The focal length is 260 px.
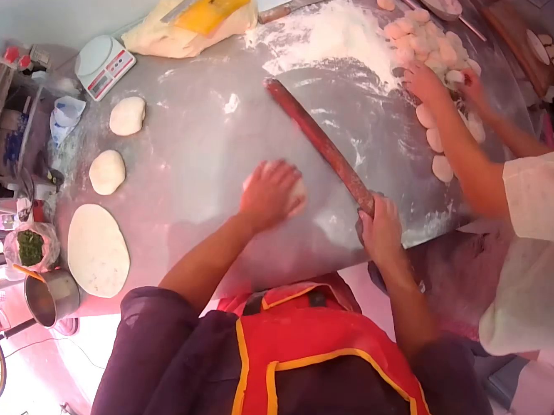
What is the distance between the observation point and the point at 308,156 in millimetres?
521

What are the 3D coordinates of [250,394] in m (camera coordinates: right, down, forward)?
(-0.018, 0.149, 0.163)

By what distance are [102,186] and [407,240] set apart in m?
0.700

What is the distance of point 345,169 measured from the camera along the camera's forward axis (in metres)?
0.481

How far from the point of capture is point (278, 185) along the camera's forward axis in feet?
1.520

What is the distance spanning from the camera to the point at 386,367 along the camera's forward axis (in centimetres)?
19.4

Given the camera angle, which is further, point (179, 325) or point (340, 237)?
point (340, 237)

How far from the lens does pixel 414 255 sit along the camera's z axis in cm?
70.5

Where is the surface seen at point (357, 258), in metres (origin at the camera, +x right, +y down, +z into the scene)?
(0.198, 0.122, 0.593)

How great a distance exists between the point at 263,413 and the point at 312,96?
21.54 inches

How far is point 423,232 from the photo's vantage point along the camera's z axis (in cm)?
51.8

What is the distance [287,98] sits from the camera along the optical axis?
479mm

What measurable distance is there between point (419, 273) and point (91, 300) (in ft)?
2.923

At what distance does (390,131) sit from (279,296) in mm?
424

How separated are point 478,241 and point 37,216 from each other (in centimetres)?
114.1

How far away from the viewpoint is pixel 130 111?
480mm

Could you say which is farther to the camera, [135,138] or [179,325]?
[135,138]

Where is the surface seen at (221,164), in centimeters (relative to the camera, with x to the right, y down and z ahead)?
(-11.2, -8.8, 51.1)

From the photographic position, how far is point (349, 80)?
514mm

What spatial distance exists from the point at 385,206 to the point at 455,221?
0.802 feet
